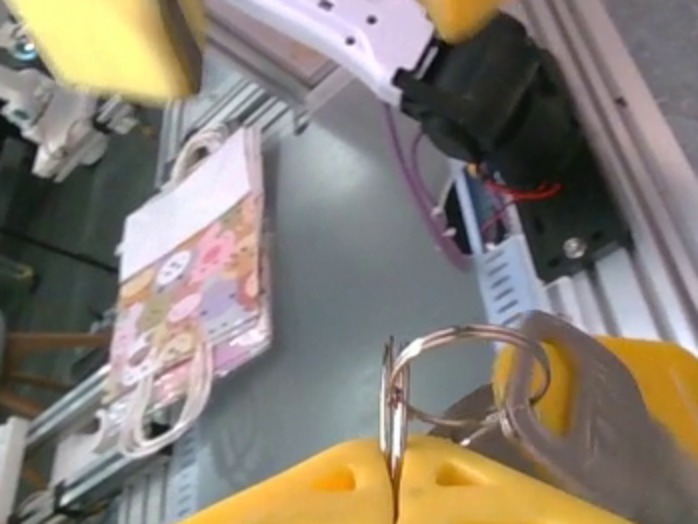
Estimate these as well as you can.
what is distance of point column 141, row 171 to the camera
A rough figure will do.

Depth: 320 centimetres.

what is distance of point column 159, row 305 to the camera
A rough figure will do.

Depth: 84 centimetres.

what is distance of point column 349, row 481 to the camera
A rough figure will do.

Depth: 8 centimetres.

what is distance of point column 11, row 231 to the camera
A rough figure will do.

Depth: 363 centimetres.

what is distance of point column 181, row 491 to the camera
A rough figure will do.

Depth: 75 centimetres.

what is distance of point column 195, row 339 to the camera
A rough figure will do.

Depth: 77 centimetres.

